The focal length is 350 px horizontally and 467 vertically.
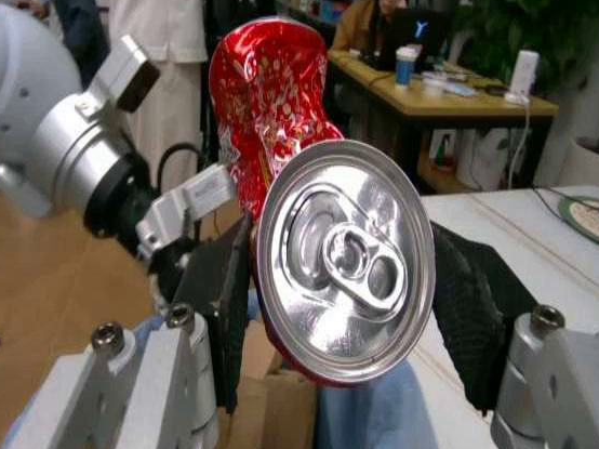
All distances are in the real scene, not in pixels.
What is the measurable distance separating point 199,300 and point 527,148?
6.276 feet

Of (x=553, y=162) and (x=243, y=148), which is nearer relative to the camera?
(x=243, y=148)

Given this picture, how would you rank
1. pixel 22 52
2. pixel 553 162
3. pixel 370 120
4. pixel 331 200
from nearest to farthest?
pixel 331 200 < pixel 22 52 < pixel 370 120 < pixel 553 162

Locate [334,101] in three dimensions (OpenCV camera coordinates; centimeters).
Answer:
(22.8, -59.7, 229.4)

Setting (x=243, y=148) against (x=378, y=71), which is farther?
(x=378, y=71)

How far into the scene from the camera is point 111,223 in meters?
0.299

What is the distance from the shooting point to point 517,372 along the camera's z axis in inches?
3.25

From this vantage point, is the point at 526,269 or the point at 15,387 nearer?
the point at 526,269

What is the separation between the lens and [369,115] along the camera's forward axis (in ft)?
7.038

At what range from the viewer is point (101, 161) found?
0.942ft

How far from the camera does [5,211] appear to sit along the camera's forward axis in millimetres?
2062

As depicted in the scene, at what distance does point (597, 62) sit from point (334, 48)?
71.14 inches

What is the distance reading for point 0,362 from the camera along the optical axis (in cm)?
130.1

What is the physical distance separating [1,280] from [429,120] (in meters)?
2.008

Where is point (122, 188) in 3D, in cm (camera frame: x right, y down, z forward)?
(-14.8, -2.2, 29.3)

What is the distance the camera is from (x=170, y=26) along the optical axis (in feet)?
3.360

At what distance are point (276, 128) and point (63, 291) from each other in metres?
1.856

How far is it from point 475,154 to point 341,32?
1289 mm

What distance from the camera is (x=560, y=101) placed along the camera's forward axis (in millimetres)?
2649

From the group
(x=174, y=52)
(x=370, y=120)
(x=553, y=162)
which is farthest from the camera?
(x=553, y=162)

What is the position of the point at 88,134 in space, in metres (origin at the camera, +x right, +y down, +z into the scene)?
(-0.173, -0.055, 0.286)

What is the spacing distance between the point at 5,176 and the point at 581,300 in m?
0.719

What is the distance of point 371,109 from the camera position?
211.7 centimetres
